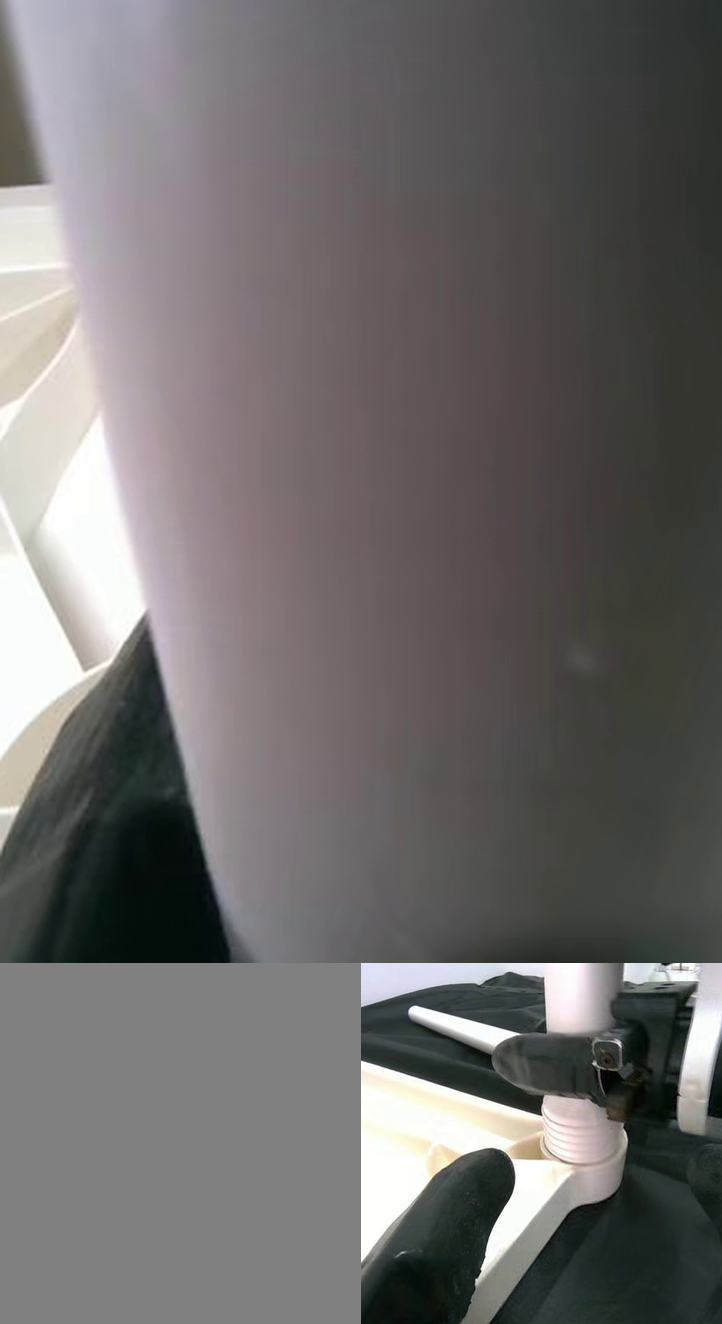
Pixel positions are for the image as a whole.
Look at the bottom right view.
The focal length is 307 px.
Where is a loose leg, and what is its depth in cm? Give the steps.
Position in the image: (453, 1028)
Opposite edges: (458, 1041), (465, 1019)
Apparent size = sqrt((465 - 458)^2 + (1041 - 1019)^2) = 23 px
Physical size ≈ 3.0 cm
Depth = focal length * physical size / apparent size = 307 * 3.0 / 23 = 40.0 cm
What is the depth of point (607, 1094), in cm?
12.2
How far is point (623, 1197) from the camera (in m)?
0.20
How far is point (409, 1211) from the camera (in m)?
0.06
